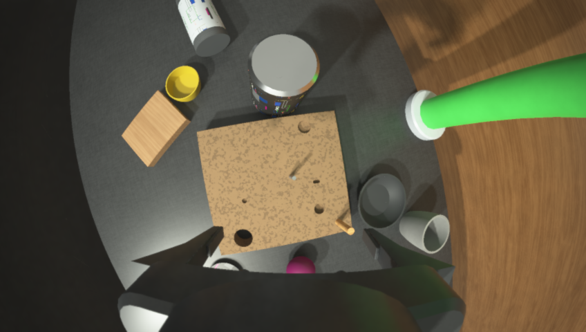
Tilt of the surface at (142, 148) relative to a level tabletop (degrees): 0
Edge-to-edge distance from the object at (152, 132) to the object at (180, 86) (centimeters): 0.6
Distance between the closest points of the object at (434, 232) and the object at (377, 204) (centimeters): 1.8
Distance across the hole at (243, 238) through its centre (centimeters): 2.5
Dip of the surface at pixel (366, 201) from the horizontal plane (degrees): 0
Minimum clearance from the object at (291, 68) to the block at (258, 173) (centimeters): 0.5
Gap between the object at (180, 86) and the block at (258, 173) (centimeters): 5.2
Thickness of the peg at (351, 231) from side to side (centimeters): 0.9
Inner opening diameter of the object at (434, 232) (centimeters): 5.5
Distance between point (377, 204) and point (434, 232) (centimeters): 11.7
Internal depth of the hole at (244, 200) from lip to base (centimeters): 0.4
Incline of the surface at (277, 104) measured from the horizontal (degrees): 90
